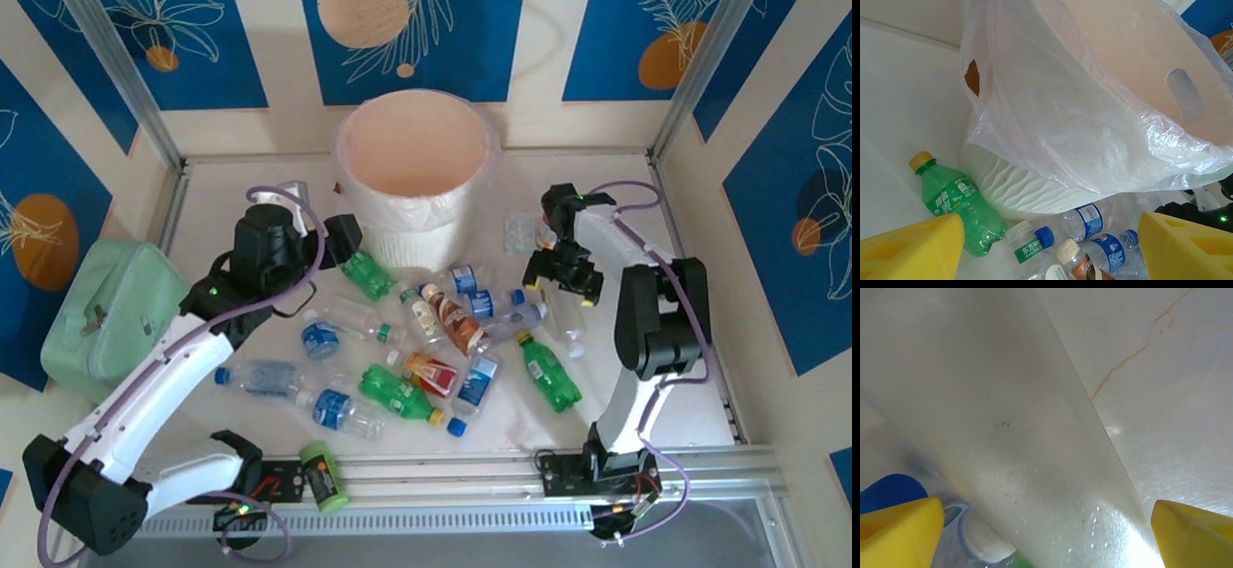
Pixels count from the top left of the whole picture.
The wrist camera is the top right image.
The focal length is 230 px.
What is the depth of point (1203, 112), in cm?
26.7
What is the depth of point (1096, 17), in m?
0.323
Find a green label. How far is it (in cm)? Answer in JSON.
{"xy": [1030, 250], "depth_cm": 31.7}
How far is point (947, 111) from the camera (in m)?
0.409
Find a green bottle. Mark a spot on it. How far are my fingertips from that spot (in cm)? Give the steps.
Where the fingertips would meet: pixel (1050, 224), depth ≈ 9.4 cm
Green bottle: pixel (959, 204), depth ≈ 28.5 cm
Forward = object depth − fingertip depth = 28.5 − 9.4 = 19.1 cm
Right of the fingertips ≈ -11.1 cm
Down from the fingertips ≈ 4.6 cm
Distance = √(forward² + right² + down²) = √(19.1² + (-11.1)² + 4.6²) = 22.6 cm
